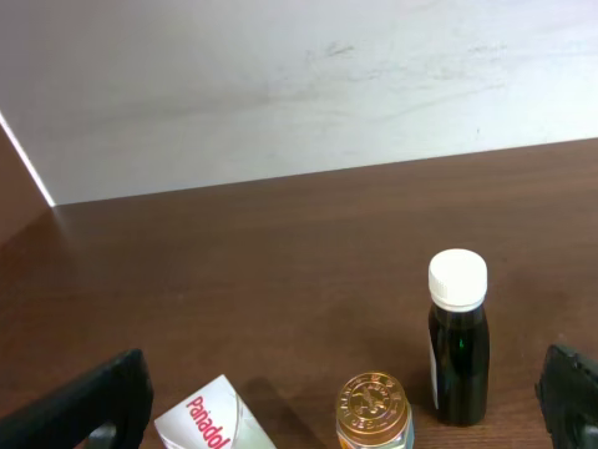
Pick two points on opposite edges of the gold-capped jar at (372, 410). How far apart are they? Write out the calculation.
Actual size ~ 3.9 cm
Opposite edges: (336, 410), (410, 410)
Size in pixels = 410 - 336 = 74 px
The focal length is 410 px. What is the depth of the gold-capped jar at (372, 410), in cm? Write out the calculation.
Distance from the camera = focal length * actual size / size in pixels = 410 * 3.9 / 74 = 21.6 cm
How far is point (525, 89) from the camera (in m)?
0.556
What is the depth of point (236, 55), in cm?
54.1
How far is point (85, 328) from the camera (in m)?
0.388
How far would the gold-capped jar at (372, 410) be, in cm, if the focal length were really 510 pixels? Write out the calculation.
Distance from the camera = focal length * actual size / size in pixels = 510 * 3.9 / 74 = 26.9 cm
